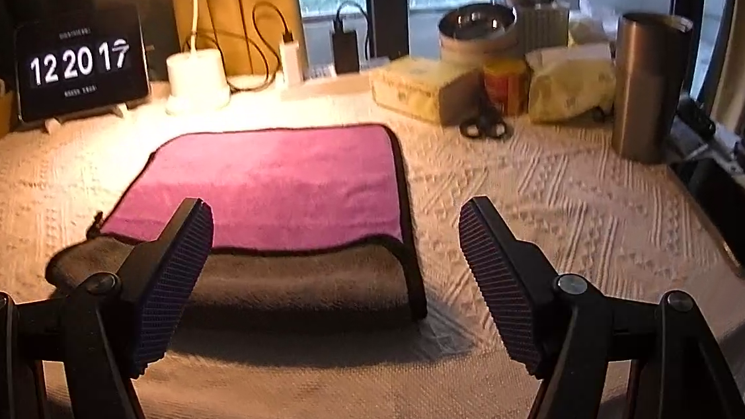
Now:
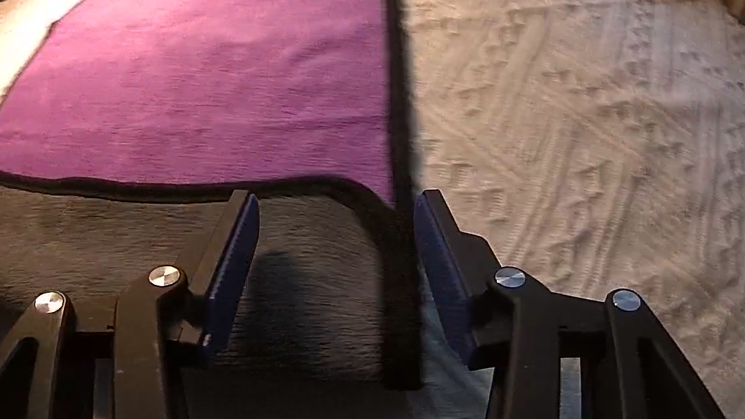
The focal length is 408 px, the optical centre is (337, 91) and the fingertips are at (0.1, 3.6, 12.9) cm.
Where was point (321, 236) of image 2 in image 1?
[374, 261]
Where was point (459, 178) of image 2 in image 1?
[436, 246]
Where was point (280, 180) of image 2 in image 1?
[350, 242]
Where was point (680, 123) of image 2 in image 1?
[560, 217]
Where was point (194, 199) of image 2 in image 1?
[304, 255]
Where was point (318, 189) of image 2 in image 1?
[370, 241]
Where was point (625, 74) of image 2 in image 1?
[528, 197]
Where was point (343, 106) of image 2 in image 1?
[377, 217]
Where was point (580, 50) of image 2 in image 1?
[504, 187]
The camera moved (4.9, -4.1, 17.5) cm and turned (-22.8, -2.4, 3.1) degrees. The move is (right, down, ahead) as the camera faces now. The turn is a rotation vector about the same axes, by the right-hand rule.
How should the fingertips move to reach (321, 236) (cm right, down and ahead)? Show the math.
Same point in image 1: (374, 261)
Lens distortion: too large to triangulate
Depth by eye ≈ 12.4 cm
Right of the camera ≈ -0.5 cm
Down from the camera ≈ 4.6 cm
From the fingertips = (right, down, depth) − fingertips = (-0.5, 4.6, 12.4) − (0.1, 3.6, 12.9) = (-0.6, 1.0, -0.5) cm
If I closed now, would that point be between the fingertips? yes
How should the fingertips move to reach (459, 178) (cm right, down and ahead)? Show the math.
Same point in image 1: (436, 246)
Lens distortion: too large to triangulate
Depth by eye ≈ 15.2 cm
Right of the camera ≈ 4.8 cm
Down from the camera ≈ 3.4 cm
From the fingertips = (right, down, depth) − fingertips = (4.8, 3.4, 15.2) − (0.1, 3.6, 12.9) = (4.7, -0.2, 2.3) cm
If I closed now, would that point be between the fingertips? no
